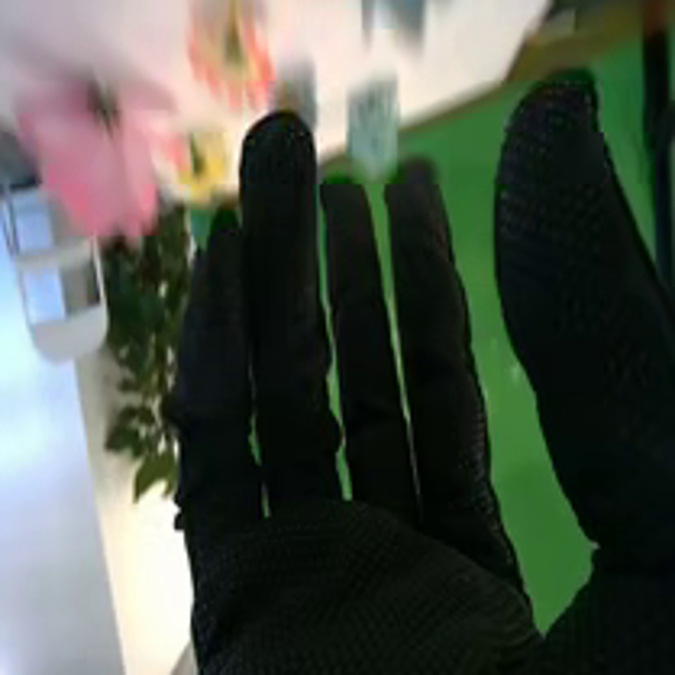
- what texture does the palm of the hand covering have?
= It has a fine mesh-like, bumpy texture.
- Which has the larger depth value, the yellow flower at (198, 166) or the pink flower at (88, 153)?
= yellow flower
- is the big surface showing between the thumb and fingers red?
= no, it's green
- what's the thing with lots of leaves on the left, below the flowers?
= a green leafy plant
